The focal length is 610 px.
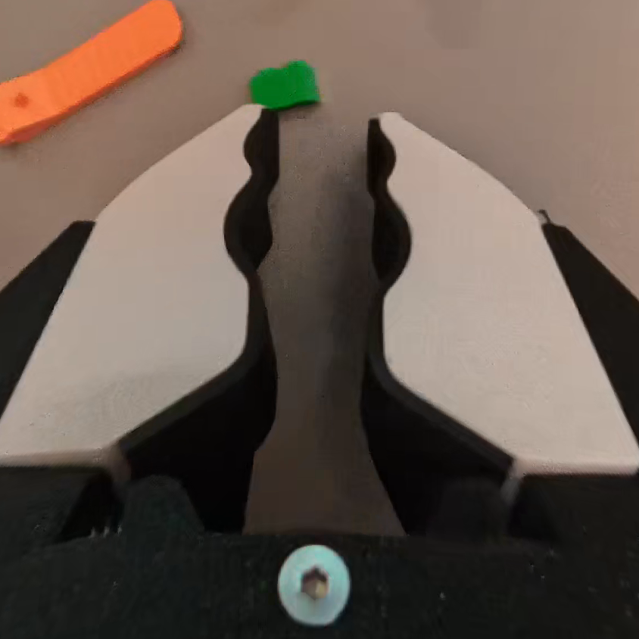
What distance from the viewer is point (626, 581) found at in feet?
0.200

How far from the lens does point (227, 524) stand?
0.187 meters

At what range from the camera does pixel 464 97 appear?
0.467ft

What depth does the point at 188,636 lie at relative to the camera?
0.054 meters

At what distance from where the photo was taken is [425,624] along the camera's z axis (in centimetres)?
5.5

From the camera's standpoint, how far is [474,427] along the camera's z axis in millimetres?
71

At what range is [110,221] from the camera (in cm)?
9.3
